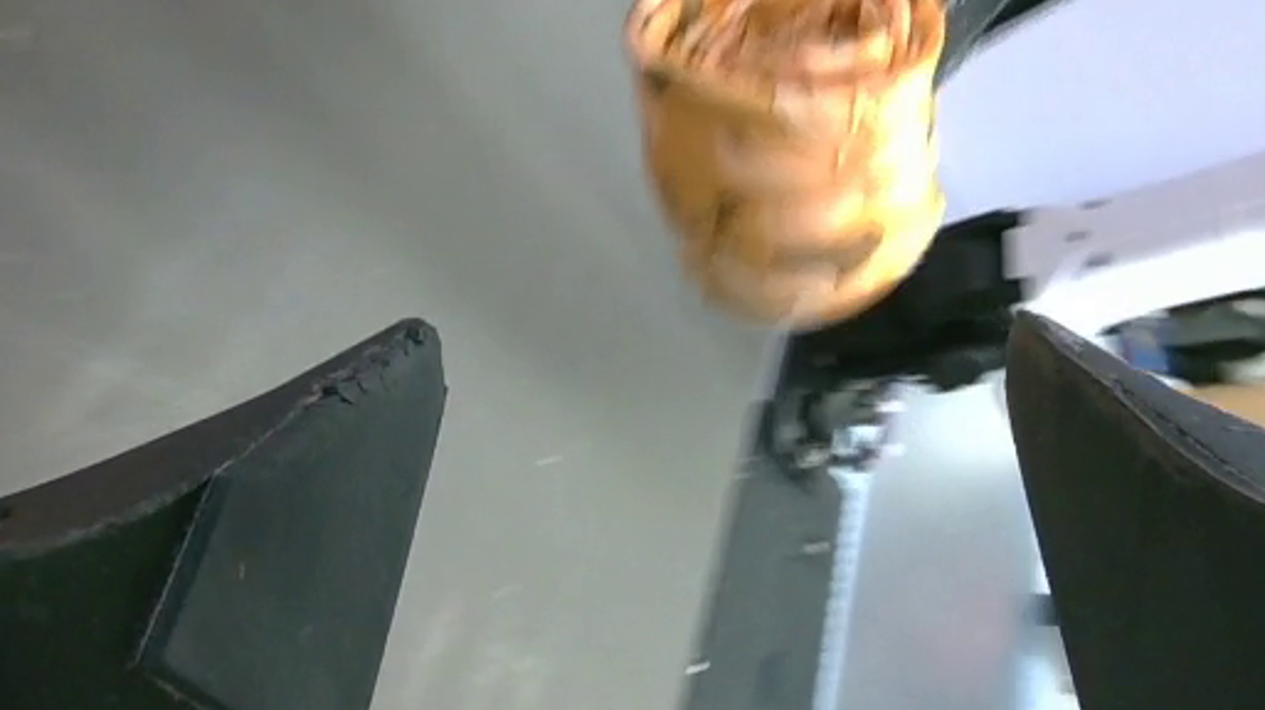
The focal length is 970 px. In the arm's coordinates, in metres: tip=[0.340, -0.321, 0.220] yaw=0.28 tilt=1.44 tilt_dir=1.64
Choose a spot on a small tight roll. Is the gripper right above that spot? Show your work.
Small tight roll: pixel (785, 65)
Spot straight below the gripper: (93, 474)
Error right in the picture ≈ 0.005 m
Error up in the picture ≈ 0.050 m
Picture right, in the arm's axes = (cos(yaw), sin(yaw)) = (cos(0.28), sin(0.28)) = (0.961, 0.276)
Picture up, in the arm's axes = (-sin(yaw), cos(yaw)) = (-0.276, 0.961)
Move = error right · picture right + error up · picture up = 0.005 · (0.961, 0.276) + 0.050 · (-0.276, 0.961) = (-0.009, 0.049) m
Target = tip + move = (0.340, -0.321) + (-0.009, 0.049) = (0.331, -0.272) m
Length of the move = √((-0.009)² + 0.049²) = 0.050 m
Lined up (within 0.02 m)? 0.050 ≥ 0.02, so no
